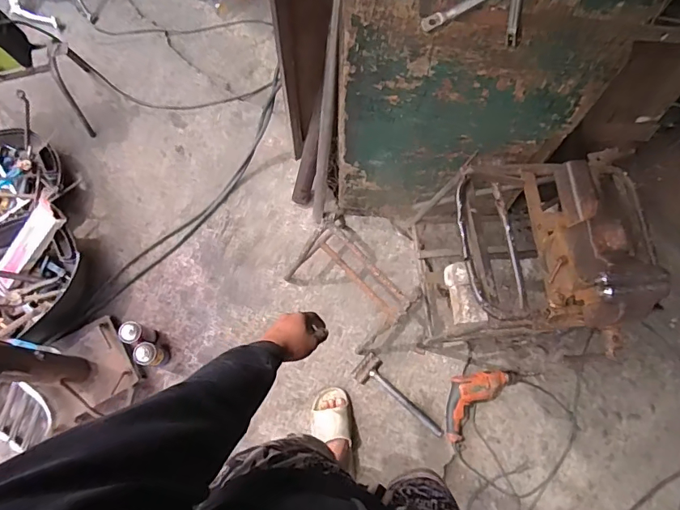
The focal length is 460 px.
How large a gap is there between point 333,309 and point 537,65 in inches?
36.79

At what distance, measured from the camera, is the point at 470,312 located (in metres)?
1.34

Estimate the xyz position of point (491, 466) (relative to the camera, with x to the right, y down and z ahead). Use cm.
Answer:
(48.3, 67.3, 144.9)

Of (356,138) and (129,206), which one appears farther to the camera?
(129,206)

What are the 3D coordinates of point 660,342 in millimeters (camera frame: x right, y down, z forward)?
(1123, 307, 1593)

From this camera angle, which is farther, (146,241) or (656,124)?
(146,241)

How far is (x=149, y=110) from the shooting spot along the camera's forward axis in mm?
1723

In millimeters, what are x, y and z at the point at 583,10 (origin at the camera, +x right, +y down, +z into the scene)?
(461, -464, 863)

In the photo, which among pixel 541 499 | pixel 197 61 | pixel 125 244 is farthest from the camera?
pixel 197 61

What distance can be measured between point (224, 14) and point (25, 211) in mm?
1085

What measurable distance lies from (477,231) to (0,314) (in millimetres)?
1505

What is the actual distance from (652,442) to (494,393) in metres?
0.52

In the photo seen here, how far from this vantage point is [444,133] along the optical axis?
1.24 m

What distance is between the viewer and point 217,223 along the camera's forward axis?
1.62 m

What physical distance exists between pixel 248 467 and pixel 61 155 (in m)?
1.49

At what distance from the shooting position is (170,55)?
1.80 m

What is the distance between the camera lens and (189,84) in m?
1.77

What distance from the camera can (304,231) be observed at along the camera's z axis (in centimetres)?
161.4

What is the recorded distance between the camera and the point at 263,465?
0.58m

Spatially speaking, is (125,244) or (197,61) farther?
(197,61)

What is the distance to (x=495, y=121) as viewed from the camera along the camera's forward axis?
1.19m

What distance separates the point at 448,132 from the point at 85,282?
121.9 centimetres

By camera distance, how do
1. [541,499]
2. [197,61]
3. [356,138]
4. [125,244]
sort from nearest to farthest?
[356,138] → [541,499] → [125,244] → [197,61]
